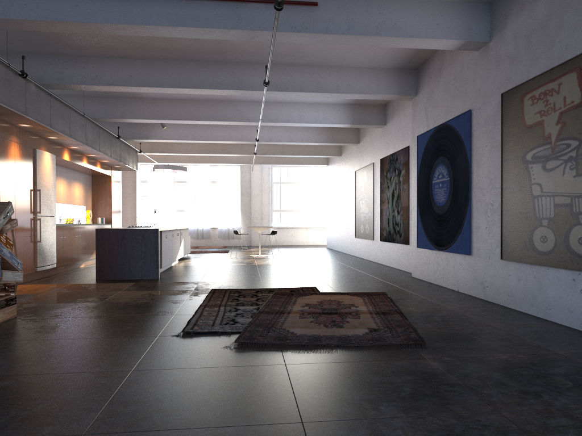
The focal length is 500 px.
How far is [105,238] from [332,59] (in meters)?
5.29

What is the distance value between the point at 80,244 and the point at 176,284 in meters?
4.53

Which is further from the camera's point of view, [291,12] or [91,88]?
[91,88]

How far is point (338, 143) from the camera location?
15.3m

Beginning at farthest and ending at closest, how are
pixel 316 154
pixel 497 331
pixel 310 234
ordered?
pixel 310 234 → pixel 316 154 → pixel 497 331

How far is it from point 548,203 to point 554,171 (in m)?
0.35

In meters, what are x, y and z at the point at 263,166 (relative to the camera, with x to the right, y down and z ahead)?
(-2.28, -2.93, 23.41)

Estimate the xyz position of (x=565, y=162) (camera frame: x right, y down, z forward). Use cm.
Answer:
(258, -68, 512)

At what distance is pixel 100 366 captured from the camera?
12.2 ft

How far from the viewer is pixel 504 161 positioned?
20.8 ft

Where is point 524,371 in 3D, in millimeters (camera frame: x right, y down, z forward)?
(1502, 1011, 3566)

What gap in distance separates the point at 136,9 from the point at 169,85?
2.89 meters

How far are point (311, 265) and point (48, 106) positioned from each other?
6669 mm

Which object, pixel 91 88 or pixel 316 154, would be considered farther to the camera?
pixel 316 154

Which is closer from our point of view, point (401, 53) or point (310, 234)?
point (401, 53)

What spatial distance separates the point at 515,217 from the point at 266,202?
18011mm

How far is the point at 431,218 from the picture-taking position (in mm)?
8826

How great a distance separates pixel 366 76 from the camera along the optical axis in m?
9.43

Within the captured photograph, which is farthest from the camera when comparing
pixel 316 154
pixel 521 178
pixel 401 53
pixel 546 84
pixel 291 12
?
pixel 316 154

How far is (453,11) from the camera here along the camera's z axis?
6.63 m

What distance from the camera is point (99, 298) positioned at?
704 cm

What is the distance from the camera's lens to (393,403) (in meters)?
2.95

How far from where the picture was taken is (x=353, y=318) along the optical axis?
541 centimetres
